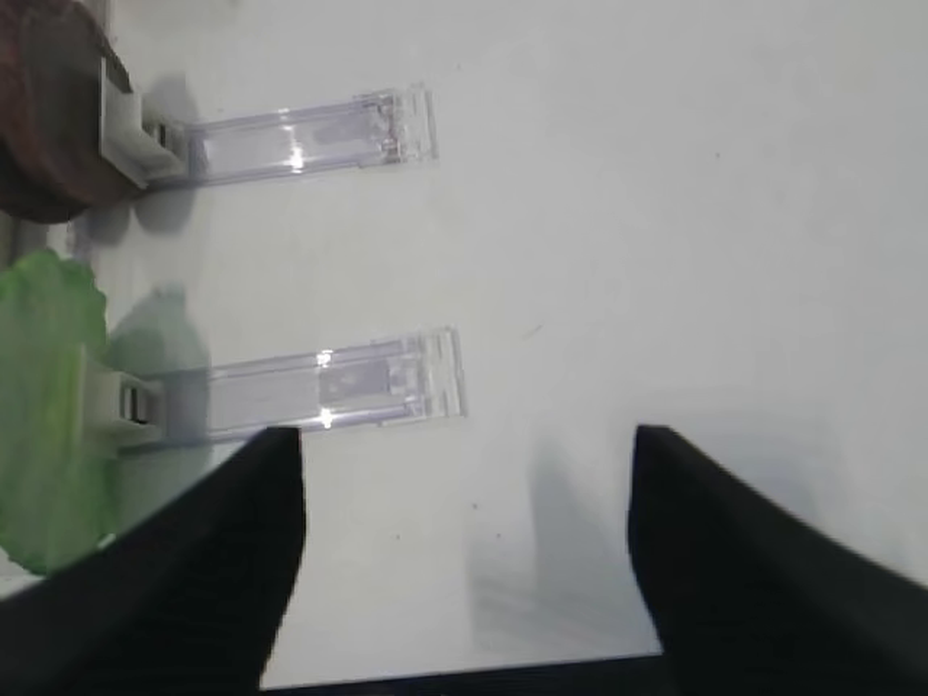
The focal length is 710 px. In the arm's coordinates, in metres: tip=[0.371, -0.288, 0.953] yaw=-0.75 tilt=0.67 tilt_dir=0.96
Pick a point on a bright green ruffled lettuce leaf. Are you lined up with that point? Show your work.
Bright green ruffled lettuce leaf: pixel (55, 486)
Spot straight below the gripper: (509, 504)
Gap right in the image: about -0.153 m
Gap up in the image: about 0.004 m
Image right, in the arm's axes = (cos(yaw), sin(yaw)) = (cos(-0.75), sin(-0.75)) = (0.732, -0.682)
Image up, in the arm's axes = (-sin(yaw), cos(yaw)) = (0.682, 0.732)
Move = gap right * image right + gap up * image up = -0.153 * (0.732, -0.682) + 0.004 * (0.682, 0.732) = (-0.109, 0.107) m
New position = tip + move = (0.371, -0.288) + (-0.109, 0.107) = (0.262, -0.181) m
Distance to move = sqrt((-0.109)^2 + 0.107^2) = 0.153 m
Lined up (within 0.02 m)? 0.153 >= 0.02, so no
